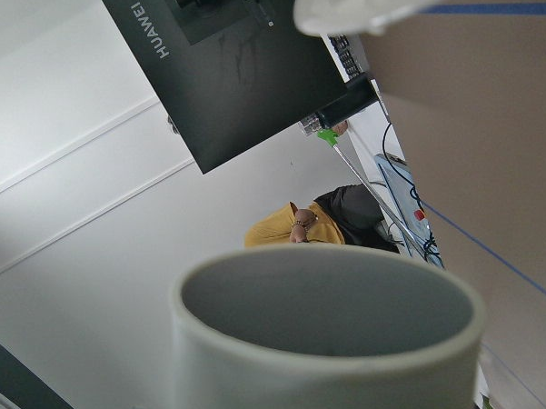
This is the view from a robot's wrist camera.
ok so the surface at (273, 80) and the surface at (524, 226), which one is further away from the camera in this shot -> The surface at (273, 80) is farther.
Who's closer to the camera, the surface at (372, 84) or the surface at (522, 125)? -> The surface at (522, 125) is the nearer one.
Compute the depth difference, the surface at (67, 247) minus the surface at (427, 27). -> Roughly 223.7 centimetres farther from the camera.
